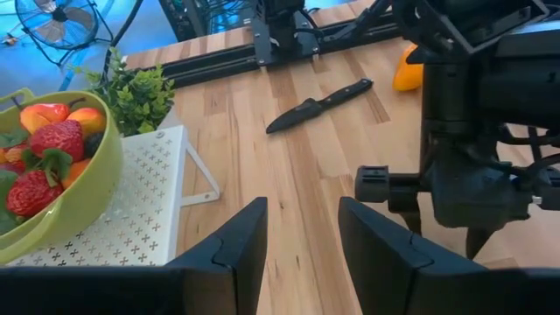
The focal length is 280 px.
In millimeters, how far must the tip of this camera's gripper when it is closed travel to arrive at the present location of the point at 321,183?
289

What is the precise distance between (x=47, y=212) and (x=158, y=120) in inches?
10.16

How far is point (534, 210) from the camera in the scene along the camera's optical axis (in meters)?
0.323

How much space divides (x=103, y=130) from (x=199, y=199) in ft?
0.656

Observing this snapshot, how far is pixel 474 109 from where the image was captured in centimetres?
22.1

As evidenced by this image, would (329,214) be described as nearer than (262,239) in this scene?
No

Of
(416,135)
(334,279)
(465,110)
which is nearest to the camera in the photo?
(465,110)

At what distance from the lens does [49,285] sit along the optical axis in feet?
0.111

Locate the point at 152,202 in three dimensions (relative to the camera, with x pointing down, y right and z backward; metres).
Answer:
(0.038, -0.115, -0.252)

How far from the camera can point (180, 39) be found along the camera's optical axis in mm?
2359

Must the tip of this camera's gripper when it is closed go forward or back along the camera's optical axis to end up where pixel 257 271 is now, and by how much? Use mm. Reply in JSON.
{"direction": "back", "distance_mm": 27}

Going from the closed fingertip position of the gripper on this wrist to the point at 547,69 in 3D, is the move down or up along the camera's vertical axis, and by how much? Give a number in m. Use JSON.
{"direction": "up", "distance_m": 0.072}

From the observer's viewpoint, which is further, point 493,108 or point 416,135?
point 416,135

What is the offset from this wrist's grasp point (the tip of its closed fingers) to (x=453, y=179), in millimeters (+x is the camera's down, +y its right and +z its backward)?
(-4, 123, -109)

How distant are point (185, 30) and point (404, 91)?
7.413ft

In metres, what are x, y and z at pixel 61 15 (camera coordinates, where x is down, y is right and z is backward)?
(-1.293, -1.964, -2.500)

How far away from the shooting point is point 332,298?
0.304 meters

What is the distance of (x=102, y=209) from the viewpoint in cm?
22.1

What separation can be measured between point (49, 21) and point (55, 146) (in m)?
3.229

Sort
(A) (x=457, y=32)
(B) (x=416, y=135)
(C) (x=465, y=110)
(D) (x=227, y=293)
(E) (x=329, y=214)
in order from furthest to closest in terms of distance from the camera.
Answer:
(B) (x=416, y=135) > (E) (x=329, y=214) > (C) (x=465, y=110) > (A) (x=457, y=32) > (D) (x=227, y=293)

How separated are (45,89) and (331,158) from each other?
295.3 cm

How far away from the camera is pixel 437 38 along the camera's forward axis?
0.202m

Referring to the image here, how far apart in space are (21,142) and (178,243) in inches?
8.27

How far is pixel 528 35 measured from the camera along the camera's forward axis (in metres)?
0.174

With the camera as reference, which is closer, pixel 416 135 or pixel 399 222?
pixel 399 222

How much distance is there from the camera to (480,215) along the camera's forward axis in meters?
0.207

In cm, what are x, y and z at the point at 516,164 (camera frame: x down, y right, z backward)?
(0.5, 30.3, -36.1)
